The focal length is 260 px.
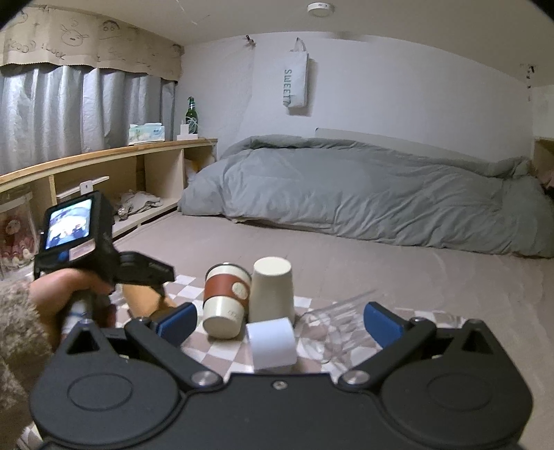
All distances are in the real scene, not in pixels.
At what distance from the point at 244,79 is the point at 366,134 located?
2.390 ft

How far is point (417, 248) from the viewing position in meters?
0.897

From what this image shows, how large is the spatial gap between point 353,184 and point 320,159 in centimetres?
20.7

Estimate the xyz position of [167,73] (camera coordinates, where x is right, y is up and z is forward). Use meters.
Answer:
(-0.670, 0.969, 1.161)

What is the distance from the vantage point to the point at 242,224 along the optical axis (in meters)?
1.027

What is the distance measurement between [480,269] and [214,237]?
0.968m

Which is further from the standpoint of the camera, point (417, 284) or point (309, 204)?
point (309, 204)

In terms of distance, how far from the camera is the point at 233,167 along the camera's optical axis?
3.500 feet

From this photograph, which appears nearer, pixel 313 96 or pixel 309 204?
pixel 309 204

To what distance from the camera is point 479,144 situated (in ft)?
3.430

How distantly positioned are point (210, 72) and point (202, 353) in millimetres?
1490

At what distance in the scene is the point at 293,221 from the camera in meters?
0.991

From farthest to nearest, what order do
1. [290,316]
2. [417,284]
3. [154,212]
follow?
[154,212], [417,284], [290,316]

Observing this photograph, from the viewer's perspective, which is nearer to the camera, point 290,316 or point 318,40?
point 290,316

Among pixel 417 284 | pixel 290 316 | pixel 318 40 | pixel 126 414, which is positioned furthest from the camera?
pixel 318 40

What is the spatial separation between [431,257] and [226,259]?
0.706 metres

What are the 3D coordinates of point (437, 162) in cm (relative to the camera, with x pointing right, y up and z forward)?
(76.7, 38.7, 106.7)

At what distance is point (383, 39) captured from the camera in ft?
3.194

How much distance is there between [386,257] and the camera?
2.686ft

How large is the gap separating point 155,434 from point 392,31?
1.490 metres

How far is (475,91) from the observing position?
3.087 feet

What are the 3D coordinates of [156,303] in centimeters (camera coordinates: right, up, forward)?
(-17.5, -8.7, 32.0)

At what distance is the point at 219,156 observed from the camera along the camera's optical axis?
1.402 meters
